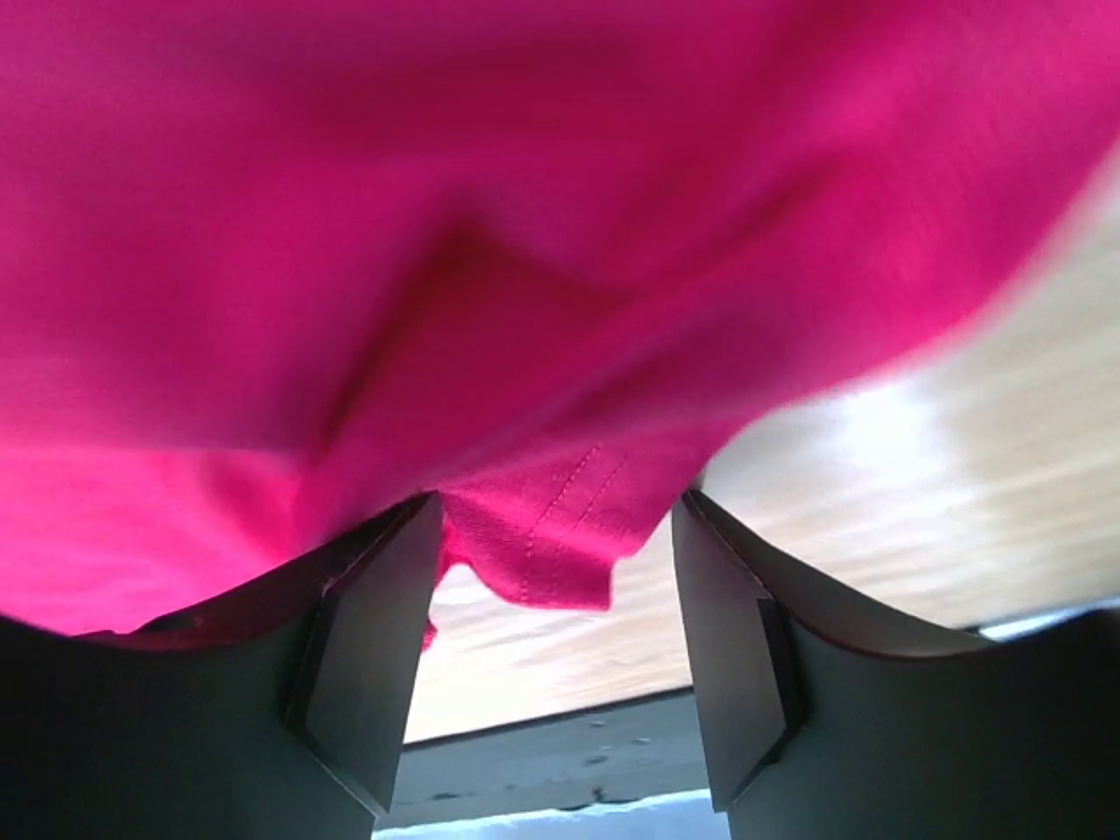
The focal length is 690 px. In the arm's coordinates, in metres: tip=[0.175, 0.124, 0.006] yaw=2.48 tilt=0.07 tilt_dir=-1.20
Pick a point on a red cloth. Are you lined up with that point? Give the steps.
Red cloth: at (343, 258)
Spot straight below the gripper: (549, 501)
Gap right in the picture ~ -0.031 m
Gap up in the picture ~ 0.062 m
Picture right, in the arm's axes = (cos(yaw), sin(yaw)) = (cos(2.48), sin(2.48)) = (-0.789, 0.614)
Picture up, in the arm's axes = (-sin(yaw), cos(yaw)) = (-0.614, -0.789)
Move = gap right * picture right + gap up * picture up = -0.031 * (-0.789, 0.614) + 0.062 * (-0.614, -0.789) = (-0.014, -0.068) m
New position = tip + move = (0.175, 0.124) + (-0.014, -0.068) = (0.161, 0.056) m
Length of the move = sqrt((-0.014)**2 + (-0.068)**2) = 0.069 m
Lined up (within 0.02 m)? 0.069 >= 0.02, so no
